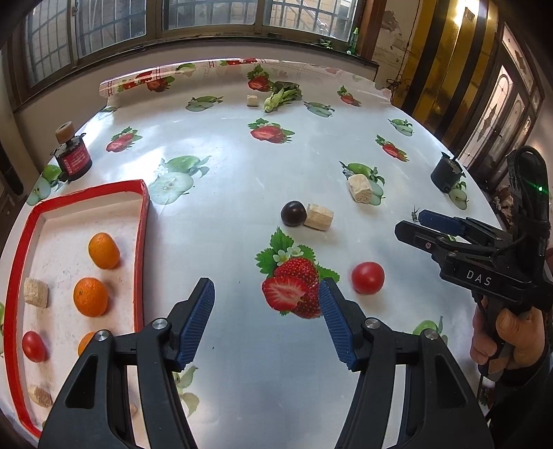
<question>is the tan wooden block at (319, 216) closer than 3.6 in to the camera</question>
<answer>no</answer>
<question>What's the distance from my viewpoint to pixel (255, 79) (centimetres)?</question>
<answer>46.2 cm</answer>
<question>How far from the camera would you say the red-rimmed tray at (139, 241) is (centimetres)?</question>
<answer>16.5 cm</answer>
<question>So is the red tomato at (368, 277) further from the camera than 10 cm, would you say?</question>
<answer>yes</answer>
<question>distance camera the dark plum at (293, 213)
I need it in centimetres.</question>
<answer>20.9 cm</answer>
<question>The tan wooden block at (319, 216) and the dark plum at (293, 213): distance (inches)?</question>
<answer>1.1 in</answer>
